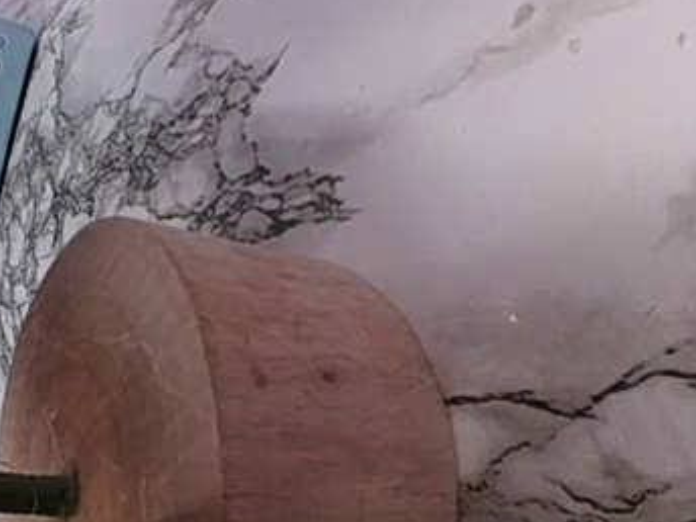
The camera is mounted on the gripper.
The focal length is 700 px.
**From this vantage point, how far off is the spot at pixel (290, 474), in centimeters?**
9.4

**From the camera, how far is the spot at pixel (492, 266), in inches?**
4.8

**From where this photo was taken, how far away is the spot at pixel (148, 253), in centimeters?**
11.1

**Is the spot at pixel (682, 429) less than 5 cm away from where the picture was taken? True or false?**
false

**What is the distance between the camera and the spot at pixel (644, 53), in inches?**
4.1

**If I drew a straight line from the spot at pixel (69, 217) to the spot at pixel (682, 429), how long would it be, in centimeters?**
26.0

